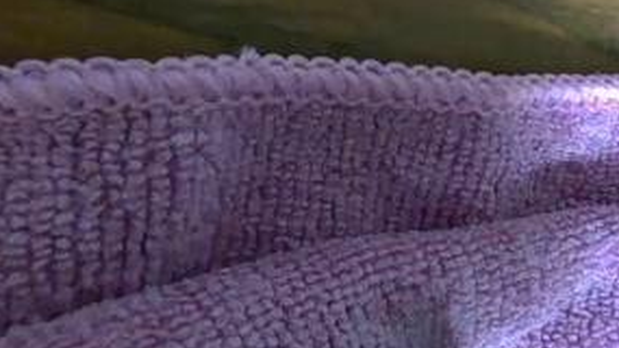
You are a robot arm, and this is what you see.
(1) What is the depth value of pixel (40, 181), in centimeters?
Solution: 7.0
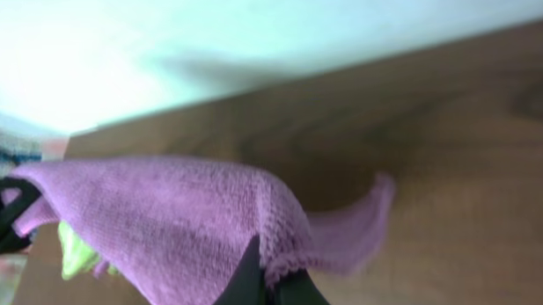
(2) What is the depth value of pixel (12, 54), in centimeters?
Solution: 54.1
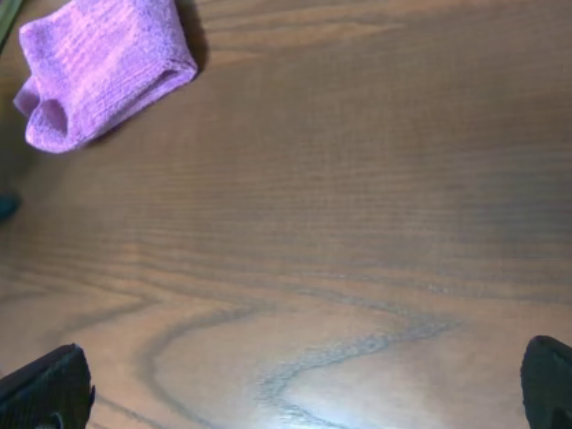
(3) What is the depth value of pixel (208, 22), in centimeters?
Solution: 35.8
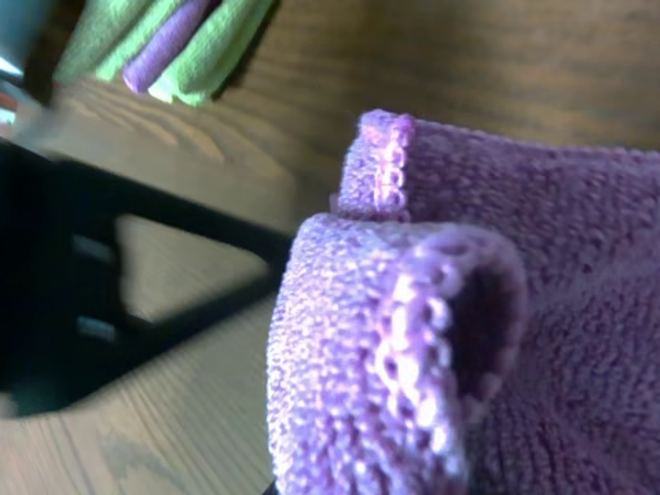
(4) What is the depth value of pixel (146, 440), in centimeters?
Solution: 29.1
